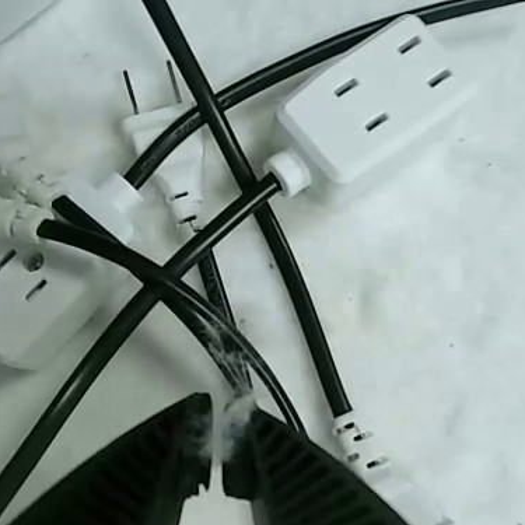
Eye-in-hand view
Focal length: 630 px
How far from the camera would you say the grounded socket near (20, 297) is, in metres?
Around 0.165 metres.
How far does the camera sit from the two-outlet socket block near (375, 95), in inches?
Estimated at 6.4 inches.
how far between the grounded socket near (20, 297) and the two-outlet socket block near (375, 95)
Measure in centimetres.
roughly 10.5 centimetres
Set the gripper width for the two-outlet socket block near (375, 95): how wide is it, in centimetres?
I'd say 2.8 centimetres.
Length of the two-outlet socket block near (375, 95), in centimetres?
Looks like 4.7 centimetres.
